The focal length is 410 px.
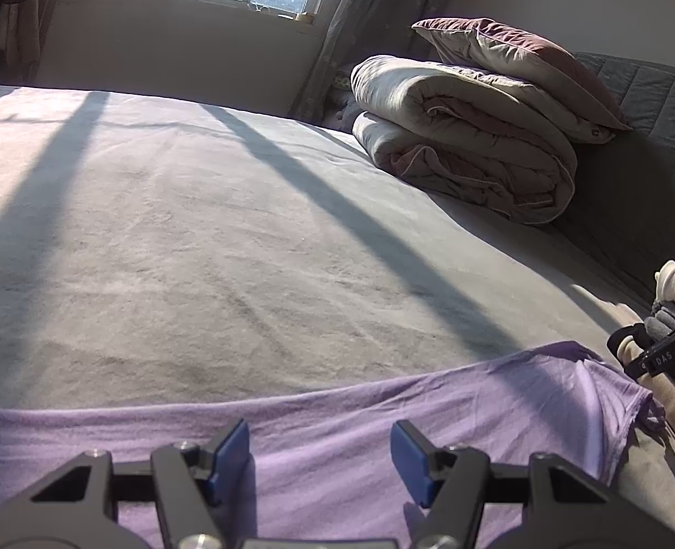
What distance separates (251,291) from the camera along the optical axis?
0.253 m

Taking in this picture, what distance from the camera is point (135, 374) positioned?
0.523 feet

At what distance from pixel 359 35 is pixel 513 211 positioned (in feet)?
5.031

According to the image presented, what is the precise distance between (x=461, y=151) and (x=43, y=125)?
806 millimetres

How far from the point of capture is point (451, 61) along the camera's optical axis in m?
1.121

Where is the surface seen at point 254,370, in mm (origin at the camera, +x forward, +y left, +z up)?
(190, 40, -46)

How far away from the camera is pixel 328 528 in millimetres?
125

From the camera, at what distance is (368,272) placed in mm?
340

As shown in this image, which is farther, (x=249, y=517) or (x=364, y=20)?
(x=364, y=20)

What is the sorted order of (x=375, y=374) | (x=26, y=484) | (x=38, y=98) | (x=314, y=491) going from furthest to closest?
(x=38, y=98), (x=375, y=374), (x=314, y=491), (x=26, y=484)

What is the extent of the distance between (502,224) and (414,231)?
35.8 centimetres

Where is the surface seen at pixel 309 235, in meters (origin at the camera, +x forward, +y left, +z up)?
(0.373, 0.026, 0.036)

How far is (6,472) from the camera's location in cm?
9.3

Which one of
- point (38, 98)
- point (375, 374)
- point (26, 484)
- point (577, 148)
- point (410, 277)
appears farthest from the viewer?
point (577, 148)

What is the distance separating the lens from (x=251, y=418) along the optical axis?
16.2cm

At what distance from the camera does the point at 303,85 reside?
2.066m

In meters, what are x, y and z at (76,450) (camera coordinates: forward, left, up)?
(0.115, 0.095, -0.061)

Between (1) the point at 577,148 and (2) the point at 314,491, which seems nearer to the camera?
(2) the point at 314,491

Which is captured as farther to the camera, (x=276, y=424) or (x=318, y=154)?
(x=318, y=154)

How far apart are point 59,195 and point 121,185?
0.223 ft

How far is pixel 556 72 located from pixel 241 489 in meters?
0.974

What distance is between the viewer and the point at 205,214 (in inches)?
13.50

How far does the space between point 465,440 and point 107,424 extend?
168 millimetres
